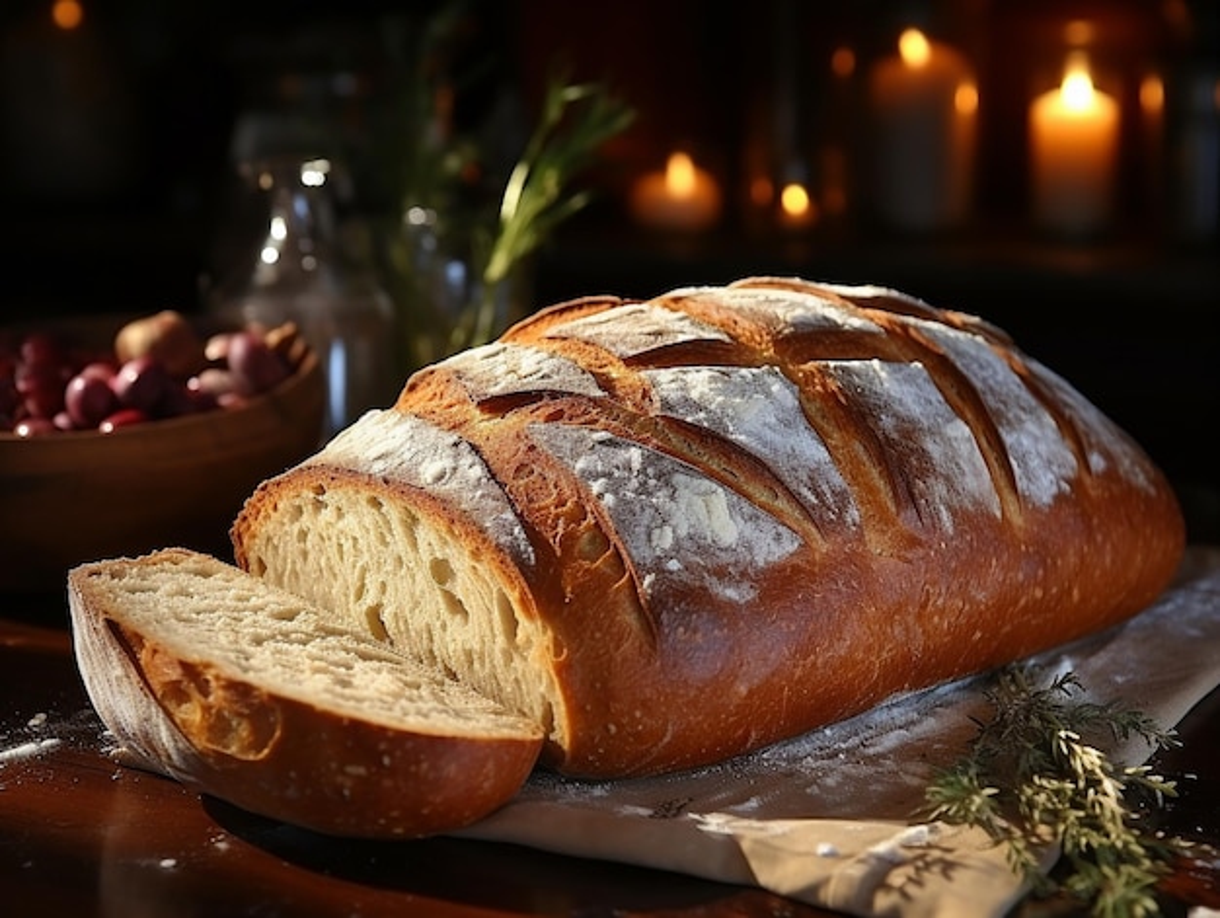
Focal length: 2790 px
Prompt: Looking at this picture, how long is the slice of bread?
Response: 12.2 centimeters

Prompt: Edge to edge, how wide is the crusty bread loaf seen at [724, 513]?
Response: 12.9 centimeters

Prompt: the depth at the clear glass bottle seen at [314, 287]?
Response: 102.9 centimeters

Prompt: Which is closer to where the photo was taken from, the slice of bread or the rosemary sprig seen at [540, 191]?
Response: The slice of bread

